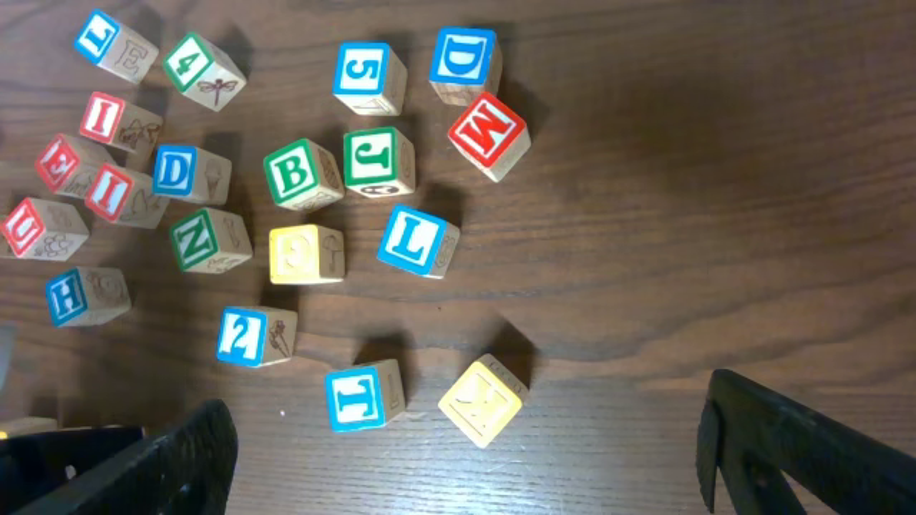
| finger alignment to the green-lettered cube at (379, 173) | 0.040 m left and 0.009 m up. |
| the yellow cube at (481, 402) distance from fingertips | 0.130 m. |
| the green-lettered cube at (379, 173) distance along gripper axis | 0.167 m. |
